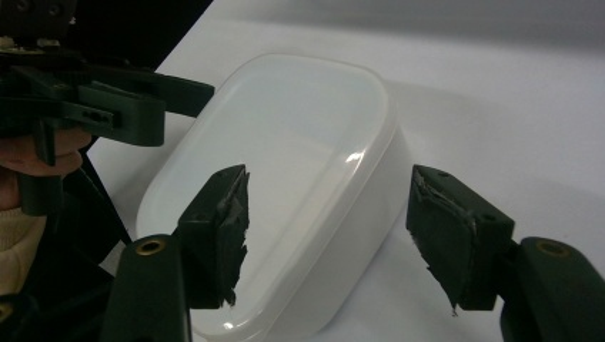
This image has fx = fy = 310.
I want the one farther from the camera, the point at 497,147 or the point at 535,223. the point at 497,147
Is the distance from the camera to the point at 240,99 greater than the distance to the point at 365,123? (yes/no) yes
Tell me the distance from the viewpoint to the point at 236,59. Write numbers in words. thirty-two centimetres
Depth-wise, which is further back, the point at 264,79 or the point at 364,174? the point at 264,79
dist the point at 264,79 to the point at 364,174? Write numbers in words. eight centimetres
